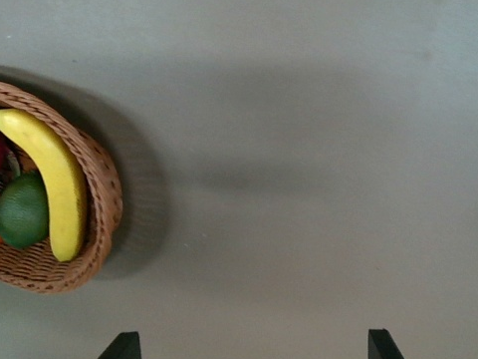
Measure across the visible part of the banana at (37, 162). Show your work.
Actual size ~ 15.9 cm
Edge pixels: (4, 108), (83, 236)
Size in pixels = sqrt((83 - 4)**2 + (236 - 108)**2) = 150 px
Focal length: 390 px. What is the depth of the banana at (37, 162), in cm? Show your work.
Depth = focal length * actual size / size in pixels = 390 * 15.9 / 150 = 41.3 cm
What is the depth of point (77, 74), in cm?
43.5
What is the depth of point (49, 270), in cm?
47.1
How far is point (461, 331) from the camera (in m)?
0.437
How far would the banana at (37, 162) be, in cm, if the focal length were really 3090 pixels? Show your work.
Depth = focal length * actual size / size in pixels = 3090 * 15.9 / 150 = 327.5 cm
